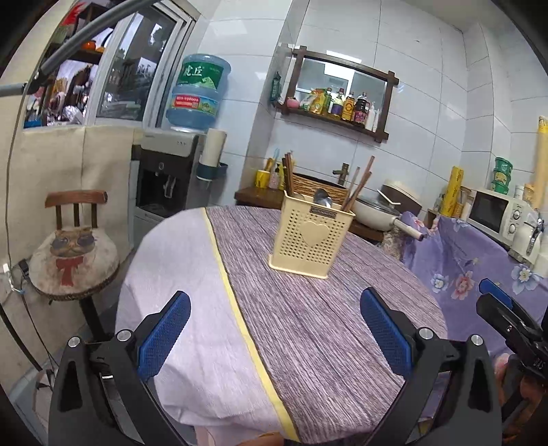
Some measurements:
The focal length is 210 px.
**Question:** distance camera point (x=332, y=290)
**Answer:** 41 cm

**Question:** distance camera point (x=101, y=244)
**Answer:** 47 cm

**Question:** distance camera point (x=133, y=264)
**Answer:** 31 cm

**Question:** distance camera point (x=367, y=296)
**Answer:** 10 cm

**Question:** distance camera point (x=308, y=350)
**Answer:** 25 cm

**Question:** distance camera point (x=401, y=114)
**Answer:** 113 cm

